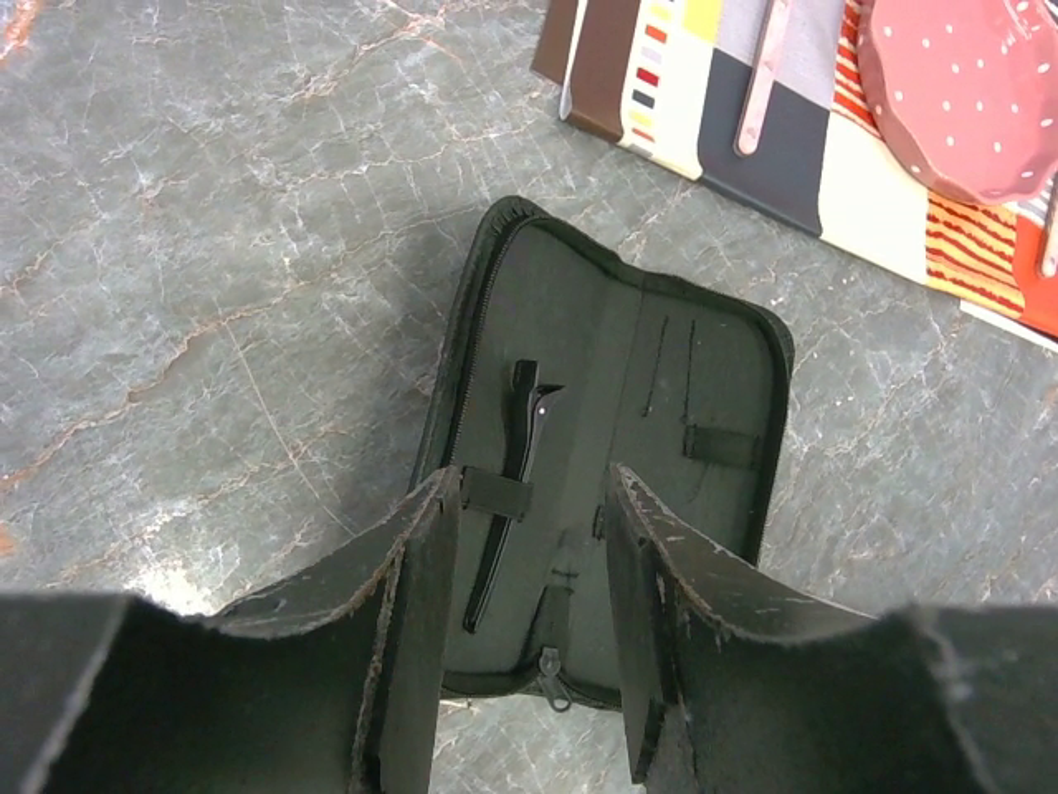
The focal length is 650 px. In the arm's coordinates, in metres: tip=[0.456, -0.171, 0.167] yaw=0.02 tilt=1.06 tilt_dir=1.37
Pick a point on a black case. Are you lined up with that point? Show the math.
Black case: at (670, 371)
Where the gripper would land if it went straight down: (413, 486)
Gap right in the image ≈ 0.128 m
Gap up in the image ≈ 0.059 m
Image right, in the arm's axes = (cos(yaw), sin(yaw)) = (cos(0.02), sin(0.02)) = (1.000, 0.020)
Image up, in the arm's axes = (-sin(yaw), cos(yaw)) = (-0.020, 1.000)
Move = gap right * image right + gap up * image up = 0.128 * (1.000, 0.020) + 0.059 * (-0.020, 1.000) = (0.127, 0.062) m
Goal = tip + move = (0.456, -0.171) + (0.127, 0.062) = (0.583, -0.109) m
Length of the move = sqrt(0.127^2 + 0.062^2) = 0.141 m
Lined up (within 0.02 m)? 0.141 >= 0.02, so no
